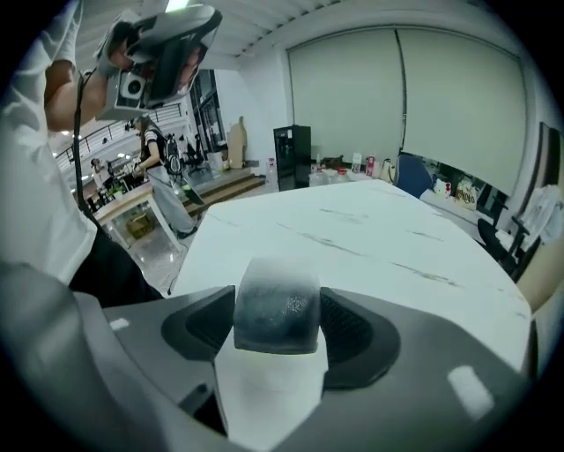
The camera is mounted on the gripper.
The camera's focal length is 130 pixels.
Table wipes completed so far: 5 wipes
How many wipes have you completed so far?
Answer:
5 wipes
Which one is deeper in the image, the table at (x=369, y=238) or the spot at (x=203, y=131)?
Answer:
That's the spot at (x=203, y=131).
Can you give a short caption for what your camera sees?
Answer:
Gripper facing a white table in a workshop
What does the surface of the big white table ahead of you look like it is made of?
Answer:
It looks like marble or a marble-patterned material.
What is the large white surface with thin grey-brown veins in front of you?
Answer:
It is a table top.
